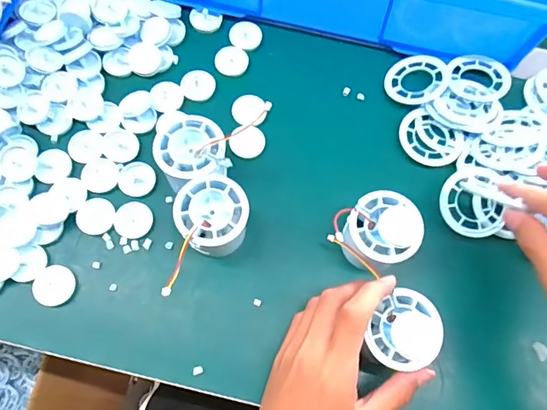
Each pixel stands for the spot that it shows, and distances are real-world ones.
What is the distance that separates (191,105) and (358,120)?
0.157m

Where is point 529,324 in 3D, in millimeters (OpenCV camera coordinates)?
(211, 98, 378)

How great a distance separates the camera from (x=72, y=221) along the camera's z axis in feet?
1.267

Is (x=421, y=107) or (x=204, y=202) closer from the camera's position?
(x=204, y=202)

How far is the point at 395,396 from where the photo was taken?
1.029 feet

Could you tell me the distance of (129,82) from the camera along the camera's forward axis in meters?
0.429

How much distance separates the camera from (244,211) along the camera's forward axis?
347 millimetres

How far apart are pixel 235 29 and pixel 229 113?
9.2 centimetres

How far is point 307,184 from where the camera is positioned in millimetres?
410

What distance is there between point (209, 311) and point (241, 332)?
3.2 centimetres

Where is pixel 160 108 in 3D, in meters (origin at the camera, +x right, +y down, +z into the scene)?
(-0.103, -0.088, 0.421)

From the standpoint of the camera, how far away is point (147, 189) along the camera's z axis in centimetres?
40.0

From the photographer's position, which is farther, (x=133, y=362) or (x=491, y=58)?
(x=491, y=58)

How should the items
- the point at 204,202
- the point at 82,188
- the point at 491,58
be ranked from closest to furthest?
the point at 204,202 → the point at 82,188 → the point at 491,58

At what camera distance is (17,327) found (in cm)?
35.7

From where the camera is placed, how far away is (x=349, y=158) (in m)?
0.419

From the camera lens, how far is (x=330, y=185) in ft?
1.347

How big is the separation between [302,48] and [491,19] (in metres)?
0.182

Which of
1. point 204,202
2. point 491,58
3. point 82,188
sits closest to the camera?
point 204,202

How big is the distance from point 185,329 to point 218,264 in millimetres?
59

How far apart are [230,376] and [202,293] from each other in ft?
0.230

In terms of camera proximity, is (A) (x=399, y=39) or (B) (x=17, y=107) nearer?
(B) (x=17, y=107)

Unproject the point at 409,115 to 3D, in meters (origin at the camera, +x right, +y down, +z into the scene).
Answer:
(0.127, -0.083, 0.427)
